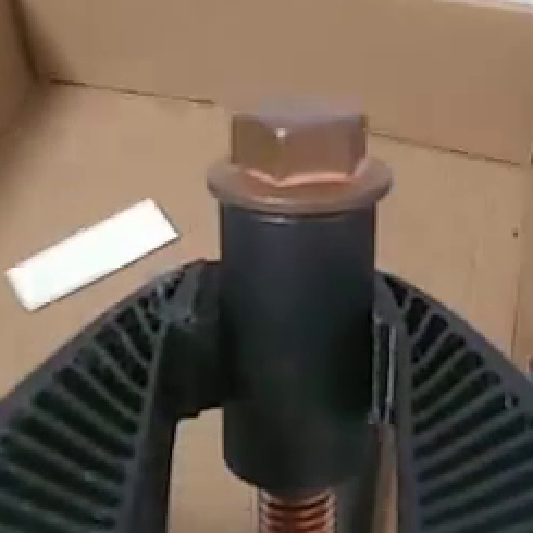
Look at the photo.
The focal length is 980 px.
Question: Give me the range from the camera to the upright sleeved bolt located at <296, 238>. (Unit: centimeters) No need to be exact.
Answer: 11

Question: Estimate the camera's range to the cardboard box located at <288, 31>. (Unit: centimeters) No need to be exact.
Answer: 32

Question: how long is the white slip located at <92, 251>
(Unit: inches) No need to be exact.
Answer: 2

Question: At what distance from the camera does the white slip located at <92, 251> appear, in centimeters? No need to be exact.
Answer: 31

